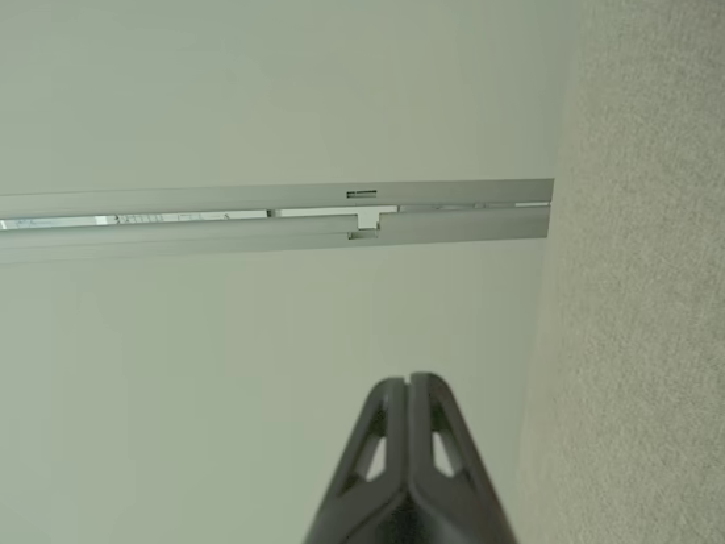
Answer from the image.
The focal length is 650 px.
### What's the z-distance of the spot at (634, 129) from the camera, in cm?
Around 28.9 centimeters

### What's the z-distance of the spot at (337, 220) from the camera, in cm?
Around 74.8 centimeters

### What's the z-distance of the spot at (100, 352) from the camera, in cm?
Around 79.7 centimeters

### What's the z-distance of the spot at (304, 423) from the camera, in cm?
Around 86.1 centimeters

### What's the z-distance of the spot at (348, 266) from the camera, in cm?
Around 77.7 centimeters

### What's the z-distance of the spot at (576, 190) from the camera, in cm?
Around 37.2 centimeters

